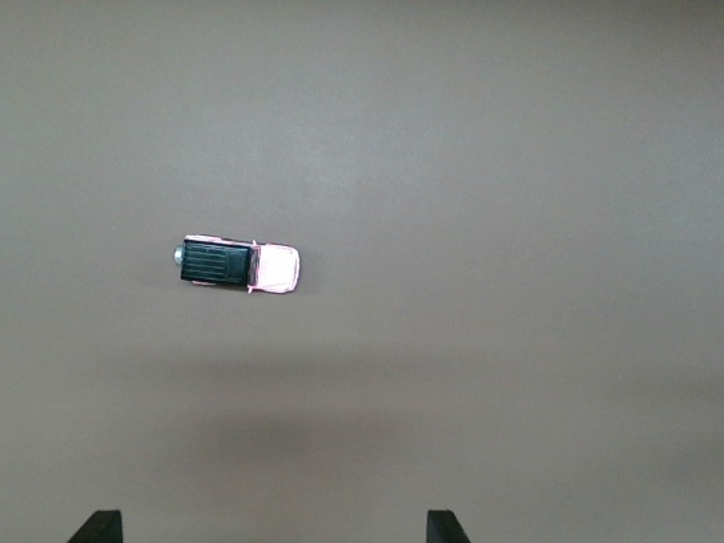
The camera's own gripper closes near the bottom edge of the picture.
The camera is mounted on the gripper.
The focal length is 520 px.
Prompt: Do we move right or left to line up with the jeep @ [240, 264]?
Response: left

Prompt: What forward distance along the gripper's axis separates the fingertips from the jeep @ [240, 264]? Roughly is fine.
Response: around 39 cm

